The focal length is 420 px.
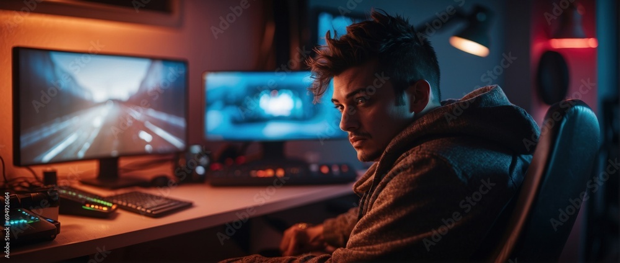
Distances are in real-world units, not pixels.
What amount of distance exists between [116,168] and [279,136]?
674 mm

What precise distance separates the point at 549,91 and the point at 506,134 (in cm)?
240

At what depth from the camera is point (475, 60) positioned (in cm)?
295

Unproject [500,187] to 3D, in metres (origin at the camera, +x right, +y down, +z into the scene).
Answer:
(0.37, 0.11, 0.82)

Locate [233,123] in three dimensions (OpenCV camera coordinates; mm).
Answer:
(-335, -34, 1840)

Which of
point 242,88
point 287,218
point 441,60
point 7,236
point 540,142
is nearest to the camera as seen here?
point 540,142

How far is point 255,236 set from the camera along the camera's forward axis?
1999 millimetres

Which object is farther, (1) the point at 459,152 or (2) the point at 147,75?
(2) the point at 147,75

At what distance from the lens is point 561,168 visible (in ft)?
2.35

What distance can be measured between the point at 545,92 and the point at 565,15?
54 cm

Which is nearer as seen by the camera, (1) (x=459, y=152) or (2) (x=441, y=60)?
(1) (x=459, y=152)

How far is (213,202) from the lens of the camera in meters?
1.38

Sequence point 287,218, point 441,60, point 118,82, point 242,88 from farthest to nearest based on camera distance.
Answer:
1. point 441,60
2. point 287,218
3. point 242,88
4. point 118,82

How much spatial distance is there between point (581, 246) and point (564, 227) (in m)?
2.32

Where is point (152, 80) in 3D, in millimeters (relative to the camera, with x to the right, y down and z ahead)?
(-605, -196, 1614)

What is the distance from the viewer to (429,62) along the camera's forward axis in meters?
1.04

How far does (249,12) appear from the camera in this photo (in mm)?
2182

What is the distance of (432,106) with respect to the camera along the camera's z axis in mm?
1002

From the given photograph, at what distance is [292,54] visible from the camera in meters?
2.16

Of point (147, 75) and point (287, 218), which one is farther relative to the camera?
point (287, 218)

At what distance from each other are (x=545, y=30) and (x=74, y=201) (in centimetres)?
297

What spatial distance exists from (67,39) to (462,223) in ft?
5.13

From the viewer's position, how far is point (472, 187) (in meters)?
0.78
